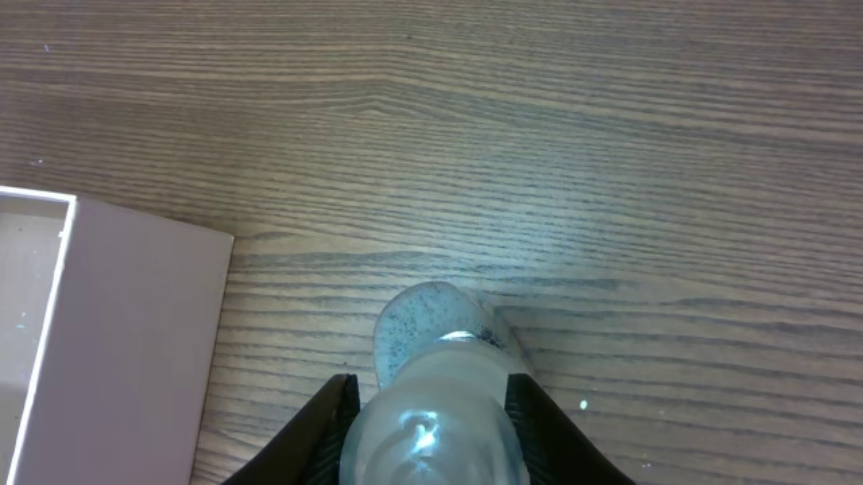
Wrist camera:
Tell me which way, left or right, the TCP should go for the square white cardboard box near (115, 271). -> left
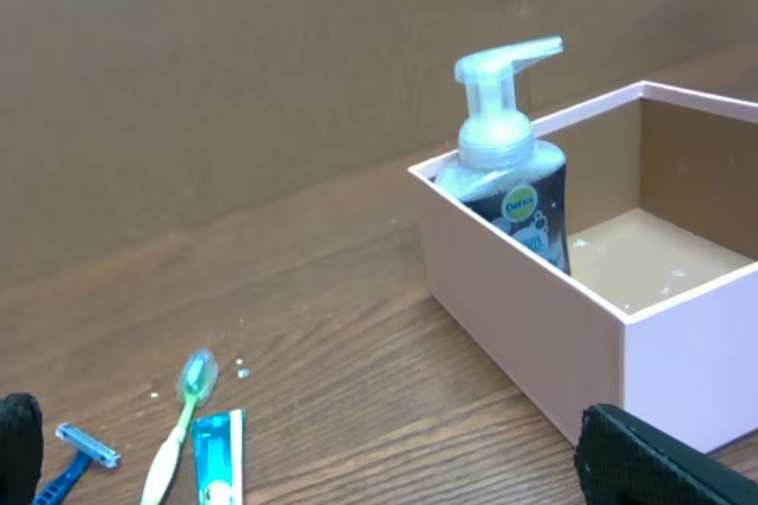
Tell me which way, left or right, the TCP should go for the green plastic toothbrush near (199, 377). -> left
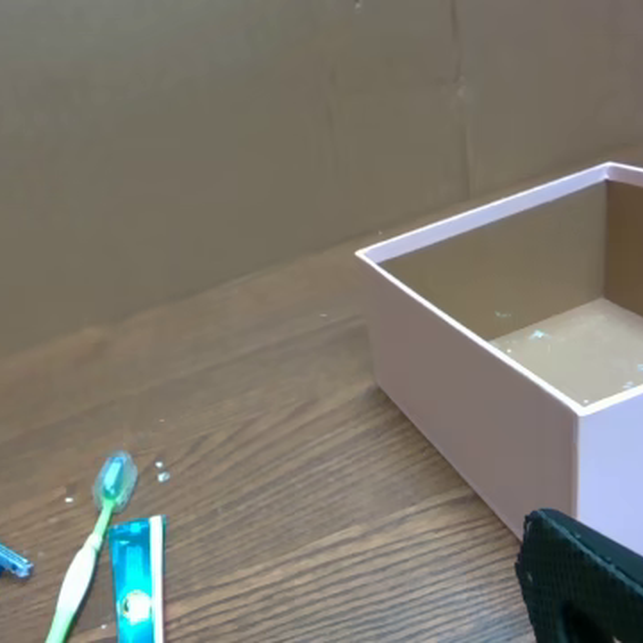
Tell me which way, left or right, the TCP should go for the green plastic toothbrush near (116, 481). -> left
